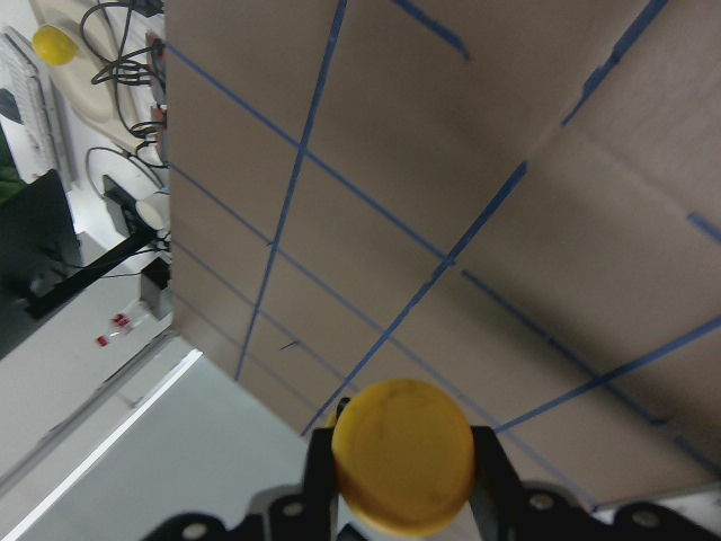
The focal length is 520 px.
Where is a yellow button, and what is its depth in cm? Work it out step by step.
Position in the image: (403, 453)
Opposite edges: (335, 458), (473, 458)
Size in the image = 473 - 335 = 138 px
Physical size ~ 3.7 cm
Depth = focal length * physical size / size in the image = 520 * 3.7 / 138 = 13.9 cm
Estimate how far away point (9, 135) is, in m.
1.365
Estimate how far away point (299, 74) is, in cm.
60.3
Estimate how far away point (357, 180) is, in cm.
66.5
